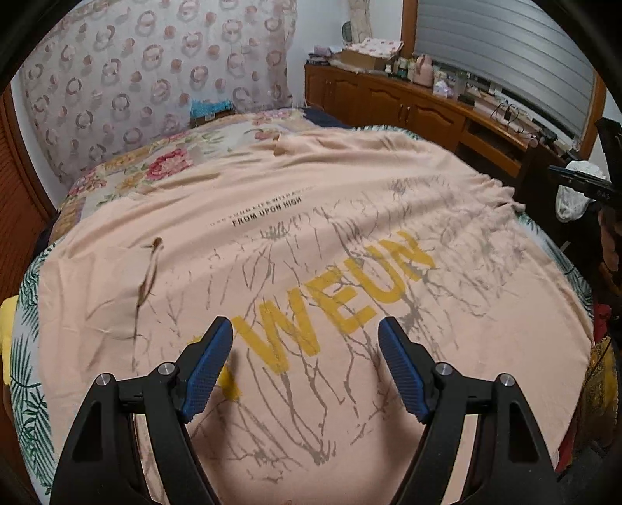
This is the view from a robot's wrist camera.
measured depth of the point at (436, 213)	21.2 centimeters
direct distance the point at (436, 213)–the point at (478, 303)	10.3 centimeters
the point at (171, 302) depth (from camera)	14.9 centimeters
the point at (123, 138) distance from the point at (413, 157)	198.4 centimeters
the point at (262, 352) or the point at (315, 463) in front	the point at (315, 463)
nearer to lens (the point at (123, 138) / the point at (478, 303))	the point at (478, 303)
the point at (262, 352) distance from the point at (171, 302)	7.4 centimeters
